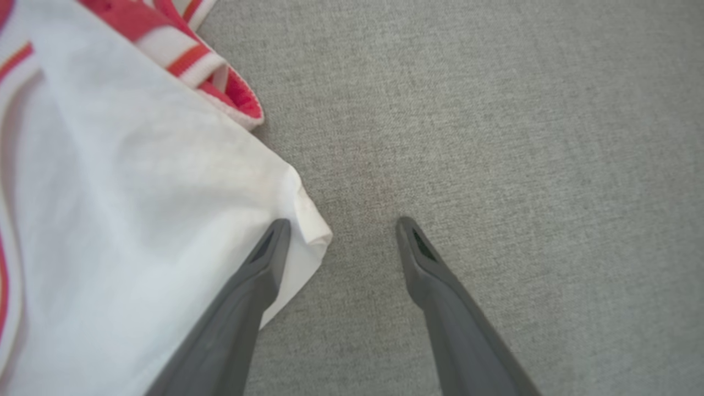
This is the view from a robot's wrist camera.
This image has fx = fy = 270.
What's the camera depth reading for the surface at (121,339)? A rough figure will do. 93 mm
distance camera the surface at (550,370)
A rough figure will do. 98 mm
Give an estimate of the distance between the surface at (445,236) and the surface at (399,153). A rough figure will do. 37 mm
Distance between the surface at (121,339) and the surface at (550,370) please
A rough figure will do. 159 mm
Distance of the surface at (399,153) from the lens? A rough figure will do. 107 mm
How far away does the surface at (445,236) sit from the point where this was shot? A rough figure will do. 103 mm
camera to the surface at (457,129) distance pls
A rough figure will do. 109 mm
